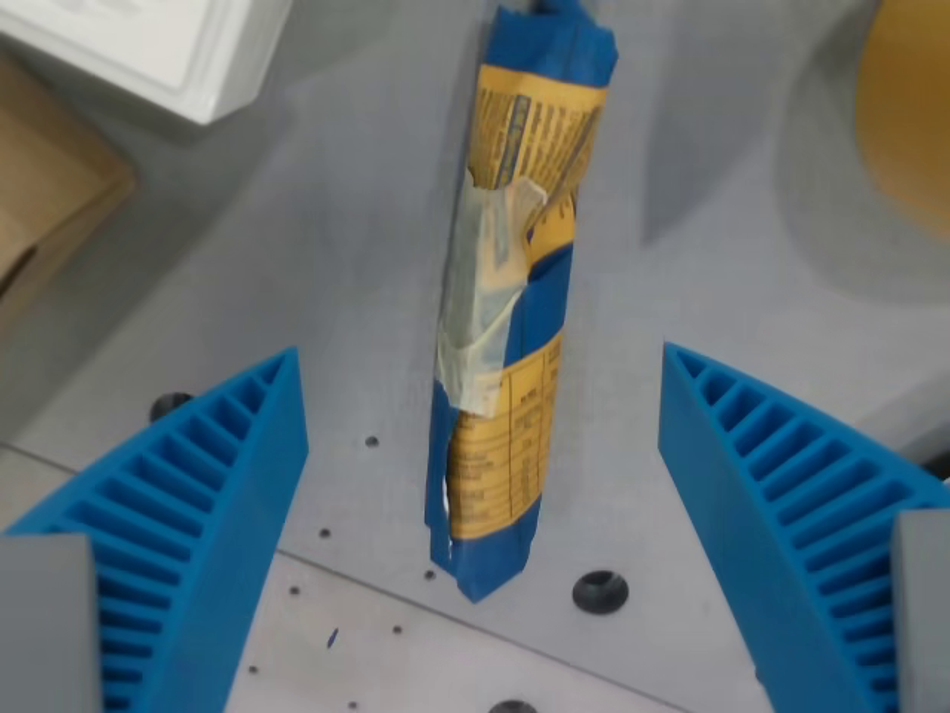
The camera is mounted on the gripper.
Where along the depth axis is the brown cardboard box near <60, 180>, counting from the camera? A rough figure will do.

~194 mm.

